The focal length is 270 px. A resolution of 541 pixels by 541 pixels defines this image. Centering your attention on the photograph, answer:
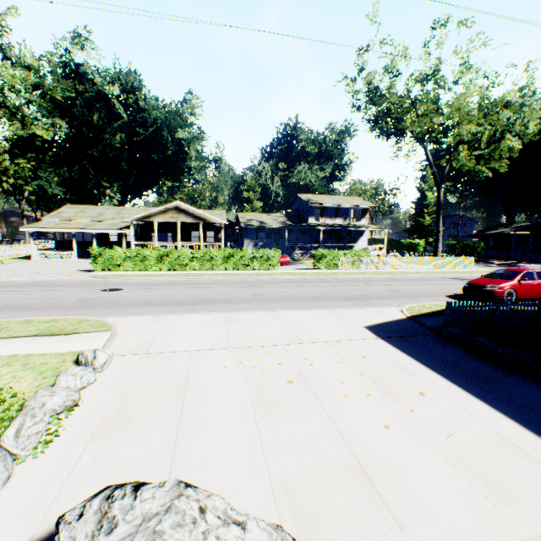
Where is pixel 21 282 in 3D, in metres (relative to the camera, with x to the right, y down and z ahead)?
(-14.81, 0.73, 16.09)

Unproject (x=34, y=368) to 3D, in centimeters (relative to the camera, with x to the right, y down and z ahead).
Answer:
(-534, 222, 611)

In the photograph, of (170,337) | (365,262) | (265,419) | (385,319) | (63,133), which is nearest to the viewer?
(265,419)

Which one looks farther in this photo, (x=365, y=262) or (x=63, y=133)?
(x=63, y=133)

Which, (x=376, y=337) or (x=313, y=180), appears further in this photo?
(x=313, y=180)

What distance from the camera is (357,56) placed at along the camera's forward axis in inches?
933

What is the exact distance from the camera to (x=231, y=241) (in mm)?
60656

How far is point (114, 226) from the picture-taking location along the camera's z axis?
3089cm

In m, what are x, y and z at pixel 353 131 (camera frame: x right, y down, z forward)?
(17.19, -28.71, 55.84)

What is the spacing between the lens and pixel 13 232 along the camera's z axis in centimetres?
7781

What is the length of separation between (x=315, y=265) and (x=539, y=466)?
22.0m

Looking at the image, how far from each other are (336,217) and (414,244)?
25406 mm

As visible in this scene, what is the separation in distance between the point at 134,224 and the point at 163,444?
3380 cm

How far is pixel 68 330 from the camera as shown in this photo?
26.9ft

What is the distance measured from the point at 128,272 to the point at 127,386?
678 inches

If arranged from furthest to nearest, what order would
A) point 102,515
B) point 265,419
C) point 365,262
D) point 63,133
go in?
point 63,133
point 365,262
point 265,419
point 102,515

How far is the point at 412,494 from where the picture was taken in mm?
3277

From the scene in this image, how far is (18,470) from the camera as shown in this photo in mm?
3508

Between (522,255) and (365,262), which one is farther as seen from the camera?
(522,255)

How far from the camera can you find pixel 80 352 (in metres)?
6.82

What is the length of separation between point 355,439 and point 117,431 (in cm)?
369

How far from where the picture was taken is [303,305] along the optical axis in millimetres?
12078

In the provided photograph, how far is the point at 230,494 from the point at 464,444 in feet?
11.6
